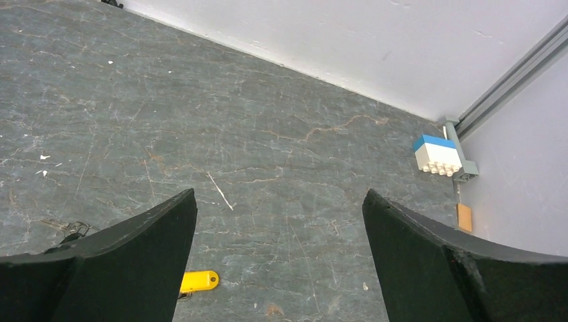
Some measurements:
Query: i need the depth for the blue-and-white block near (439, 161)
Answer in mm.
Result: The blue-and-white block near (439, 161) sits about 492 mm away.
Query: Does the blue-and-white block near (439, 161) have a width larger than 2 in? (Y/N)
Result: Y
